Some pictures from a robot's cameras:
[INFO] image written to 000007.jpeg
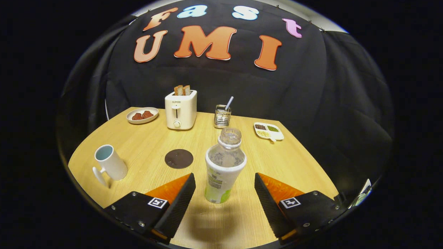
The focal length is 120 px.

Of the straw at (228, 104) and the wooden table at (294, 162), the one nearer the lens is the wooden table.
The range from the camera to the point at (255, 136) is fifty-four centimetres.
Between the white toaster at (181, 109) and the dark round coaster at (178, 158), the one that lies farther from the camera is the white toaster.
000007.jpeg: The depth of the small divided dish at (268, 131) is fifty-seven centimetres.
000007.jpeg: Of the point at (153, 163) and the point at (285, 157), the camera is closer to the point at (153, 163).
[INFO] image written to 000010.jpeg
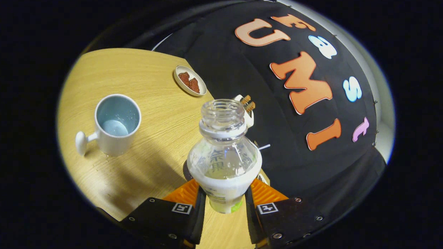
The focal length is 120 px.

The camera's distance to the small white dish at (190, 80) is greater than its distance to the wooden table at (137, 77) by twenty-six centimetres.
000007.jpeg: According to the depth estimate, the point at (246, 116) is seventy-eight centimetres from the camera.
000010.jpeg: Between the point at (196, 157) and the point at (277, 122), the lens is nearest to the point at (196, 157).
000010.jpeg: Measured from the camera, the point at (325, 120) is fifty-one centimetres away.
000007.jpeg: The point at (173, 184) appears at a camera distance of eleven centimetres.
